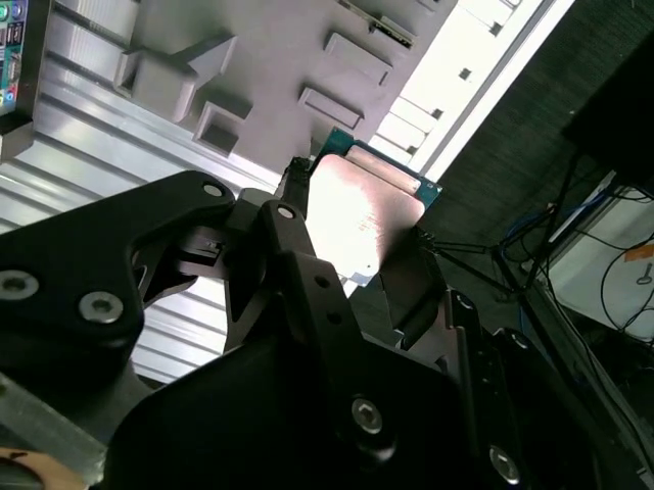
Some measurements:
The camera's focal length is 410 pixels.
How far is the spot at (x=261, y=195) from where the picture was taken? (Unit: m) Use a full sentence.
The distance between the lens and the spot at (x=261, y=195) is 0.121 m.
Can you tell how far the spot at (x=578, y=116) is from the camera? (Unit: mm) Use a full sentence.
From where the picture was taken, the spot at (x=578, y=116) is about 1174 mm away.
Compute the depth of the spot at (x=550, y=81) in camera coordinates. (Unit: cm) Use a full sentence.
The z-distance from the camera to the spot at (x=550, y=81) is 112.4 cm.
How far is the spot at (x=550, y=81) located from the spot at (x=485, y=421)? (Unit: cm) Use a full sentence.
The distance of the spot at (x=550, y=81) from the spot at (x=485, y=421) is about 130.4 cm.
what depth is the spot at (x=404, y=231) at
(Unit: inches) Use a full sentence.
Relative to the camera, the spot at (x=404, y=231) sits at a depth of 5.9 in.
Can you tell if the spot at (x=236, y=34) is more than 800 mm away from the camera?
no
